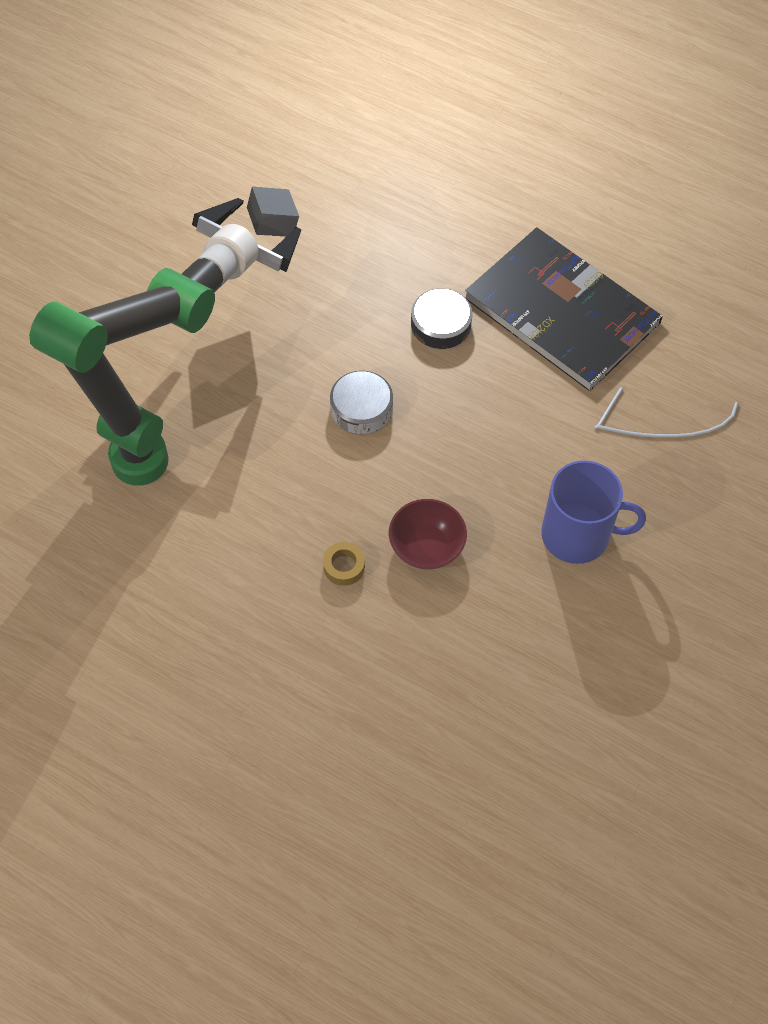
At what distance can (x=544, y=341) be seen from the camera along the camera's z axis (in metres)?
1.94

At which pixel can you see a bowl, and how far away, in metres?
(427,533), 1.811 metres

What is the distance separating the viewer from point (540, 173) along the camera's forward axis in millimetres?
2106

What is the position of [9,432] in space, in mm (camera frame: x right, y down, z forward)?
(-505, -107, 1884)

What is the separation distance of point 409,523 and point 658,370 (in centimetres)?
42.6

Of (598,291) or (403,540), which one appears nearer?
(403,540)

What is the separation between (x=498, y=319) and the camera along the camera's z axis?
196.9 centimetres

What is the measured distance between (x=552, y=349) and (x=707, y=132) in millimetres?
495

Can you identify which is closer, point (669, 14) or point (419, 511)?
point (419, 511)

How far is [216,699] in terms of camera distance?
1.71 meters

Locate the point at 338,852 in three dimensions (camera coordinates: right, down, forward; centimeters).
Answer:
(-5.3, 39.4, 161.8)

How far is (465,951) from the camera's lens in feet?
5.14

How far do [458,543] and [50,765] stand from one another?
571mm

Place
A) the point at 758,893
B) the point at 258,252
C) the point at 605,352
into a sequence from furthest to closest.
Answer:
the point at 605,352 > the point at 258,252 > the point at 758,893

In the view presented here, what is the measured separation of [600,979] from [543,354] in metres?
0.84

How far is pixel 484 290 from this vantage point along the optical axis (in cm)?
197.8

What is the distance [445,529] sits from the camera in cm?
181.1

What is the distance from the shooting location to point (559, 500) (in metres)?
1.81
